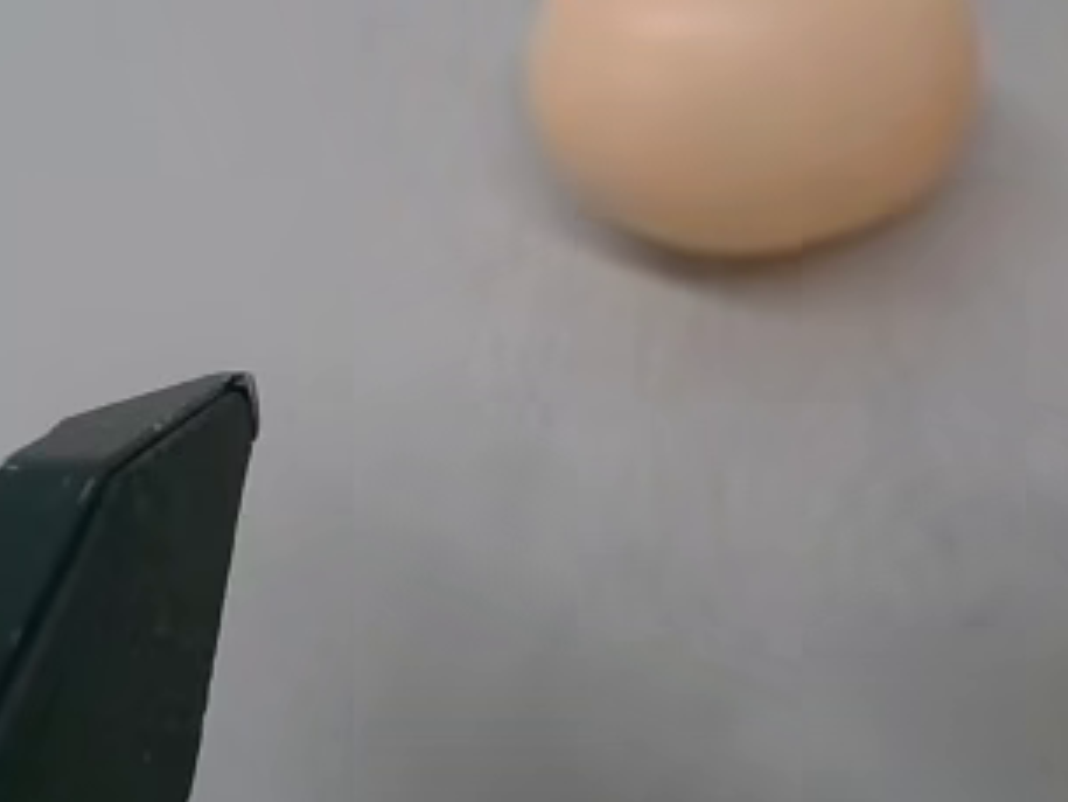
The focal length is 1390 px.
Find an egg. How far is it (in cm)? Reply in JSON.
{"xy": [754, 71], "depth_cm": 14.9}
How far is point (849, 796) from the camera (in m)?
0.128
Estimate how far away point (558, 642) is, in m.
0.139
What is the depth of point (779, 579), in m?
0.142
